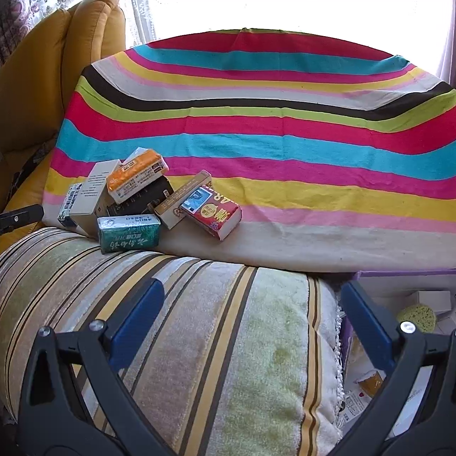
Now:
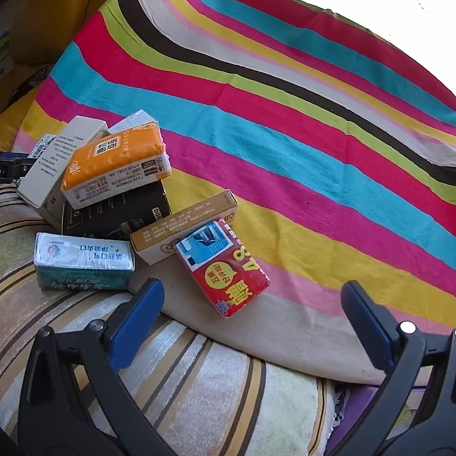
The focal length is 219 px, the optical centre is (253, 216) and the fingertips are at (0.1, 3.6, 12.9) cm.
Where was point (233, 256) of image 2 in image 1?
[214, 199]
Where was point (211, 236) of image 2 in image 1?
[199, 194]
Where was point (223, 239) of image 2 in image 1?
[206, 193]
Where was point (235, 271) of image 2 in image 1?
[217, 205]
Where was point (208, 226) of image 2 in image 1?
[197, 190]
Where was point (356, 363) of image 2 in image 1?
[330, 253]
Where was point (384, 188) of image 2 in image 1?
[319, 140]
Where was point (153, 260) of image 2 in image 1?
[170, 224]
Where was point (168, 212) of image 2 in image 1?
[172, 191]
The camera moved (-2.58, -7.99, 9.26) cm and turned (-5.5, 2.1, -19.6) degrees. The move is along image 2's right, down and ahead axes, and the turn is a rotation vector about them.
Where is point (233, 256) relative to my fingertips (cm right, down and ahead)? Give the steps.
In image 1: (214, 199)
Lens distortion: small
Corrected for the turn = (214, 199) rotated by (5.5, -2.1, 19.6) degrees = (217, 164)
Shift in y = 164 - 256 = -92 px
Pixels from centre = 164 - 216 = -52 px
Depth = (focal length × move down - pixels from centre × move ahead) / shift = (219 × (-7.99) - (-52) × 9.26) / (-92) = (-1749.81 - (-481.52)) / (-92) = -1268.29 / (-92) = 13.8 cm
Right of the camera = (x - centre x) × depth / focal length = (233 - 253) × 13.8 / 219 = -1.3 cm
Down from the camera = (y - centre y) × depth / focal length = (256 - 216) × 13.8 / 219 = 2.5 cm
From the fingertips = (right, down, depth) - fingertips = (-1.3, 2.5, 13.8) - (0.1, 3.6, 12.9) = (-1.4, -1.1, 0.9) cm
Is that point where the fingertips would close? maybe
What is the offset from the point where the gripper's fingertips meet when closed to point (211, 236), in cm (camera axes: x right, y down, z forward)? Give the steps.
In image 1: (199, 194)
Lens distortion: small
Corrected for the turn = (199, 194) rotated by (5.5, -2.1, 19.6) degrees = (204, 154)
Shift in y = 154 - 236 = -82 px
Pixels from centre = 154 - 216 = -62 px
Depth = (focal length × move down - pixels from centre × move ahead) / shift = (219 × (-7.99) - (-62) × 9.26) / (-82) = (-1749.81 - (-574.12)) / (-82) = -1175.69 / (-82) = 14.3 cm
Right of the camera = (x - centre x) × depth / focal length = (211 - 253) × 14.3 / 219 = -2.7 cm
Down from the camera = (y - centre y) × depth / focal length = (236 - 216) × 14.3 / 219 = 1.3 cm
From the fingertips = (right, down, depth) - fingertips = (-2.7, 1.3, 14.3) - (0.1, 3.6, 12.9) = (-2.8, -2.3, 1.4) cm
Is that point where the fingertips would close? no
